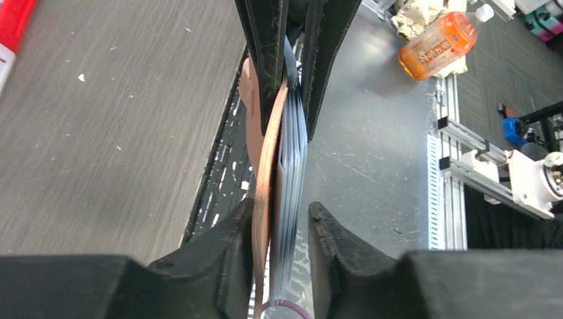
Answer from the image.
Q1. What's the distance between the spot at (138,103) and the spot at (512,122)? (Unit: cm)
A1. about 335.7 centimetres

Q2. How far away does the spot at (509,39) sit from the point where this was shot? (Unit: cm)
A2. about 354.7 centimetres

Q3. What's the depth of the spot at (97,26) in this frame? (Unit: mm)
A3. about 453 millimetres

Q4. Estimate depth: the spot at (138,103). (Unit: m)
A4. about 0.445 metres

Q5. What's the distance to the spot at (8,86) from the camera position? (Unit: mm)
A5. about 377 millimetres

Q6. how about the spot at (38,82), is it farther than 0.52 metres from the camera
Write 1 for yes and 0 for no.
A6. 0

